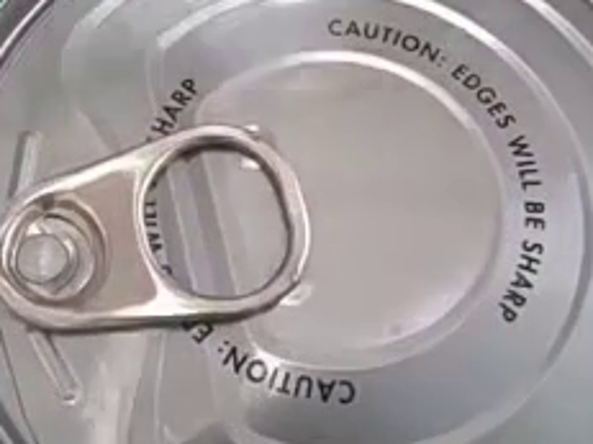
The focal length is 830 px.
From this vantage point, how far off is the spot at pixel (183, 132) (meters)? Roughly 0.090 m.
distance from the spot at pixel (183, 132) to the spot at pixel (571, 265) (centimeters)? 4.3 cm
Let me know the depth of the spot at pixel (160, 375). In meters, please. I'd estimate 0.086 m.
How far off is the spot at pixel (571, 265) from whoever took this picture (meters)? Depth: 0.089 m.
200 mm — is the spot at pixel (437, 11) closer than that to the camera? Yes
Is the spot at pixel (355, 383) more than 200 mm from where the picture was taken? No
